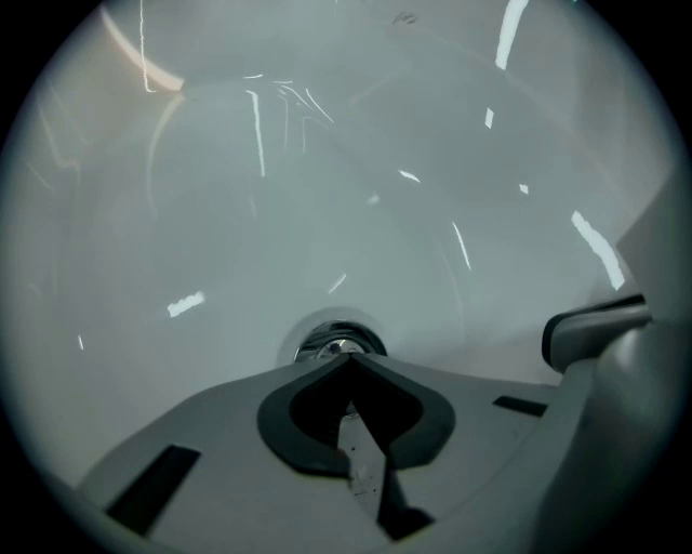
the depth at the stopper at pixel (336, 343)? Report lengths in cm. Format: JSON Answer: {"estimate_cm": 12.2}
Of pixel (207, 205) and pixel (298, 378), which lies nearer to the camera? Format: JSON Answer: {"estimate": "pixel (298, 378)"}
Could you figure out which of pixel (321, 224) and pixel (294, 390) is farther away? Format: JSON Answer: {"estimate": "pixel (321, 224)"}
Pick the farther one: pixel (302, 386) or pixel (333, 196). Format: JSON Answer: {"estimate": "pixel (333, 196)"}
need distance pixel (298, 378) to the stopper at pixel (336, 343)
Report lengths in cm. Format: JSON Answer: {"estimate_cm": 5.2}
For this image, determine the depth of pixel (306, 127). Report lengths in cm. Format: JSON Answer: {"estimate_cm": 13.9}
